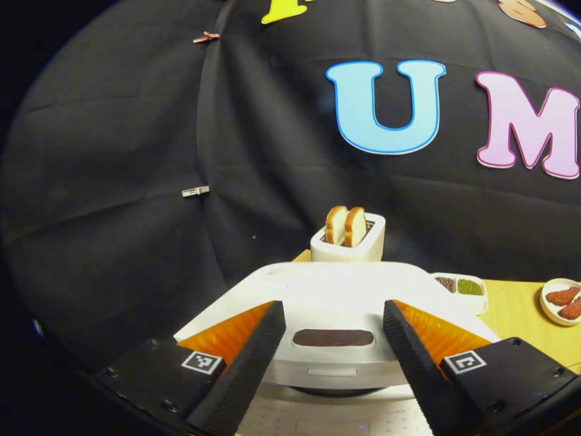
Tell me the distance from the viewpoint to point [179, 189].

In camera coordinates, point [179, 189] has a depth of 75.2 centimetres.

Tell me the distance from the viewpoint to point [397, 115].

In camera coordinates, point [397, 115] has a depth of 47.8 centimetres.

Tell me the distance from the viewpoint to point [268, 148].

In camera coordinates, point [268, 148] has a depth of 70.6 centimetres.

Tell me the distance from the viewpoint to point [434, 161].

In camera coordinates, point [434, 161] has a depth of 46.7 centimetres.

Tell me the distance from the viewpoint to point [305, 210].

In camera coordinates, point [305, 210] has a depth of 73.5 centimetres.

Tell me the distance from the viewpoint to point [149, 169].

In camera coordinates, point [149, 169] has a depth of 64.3 centimetres.

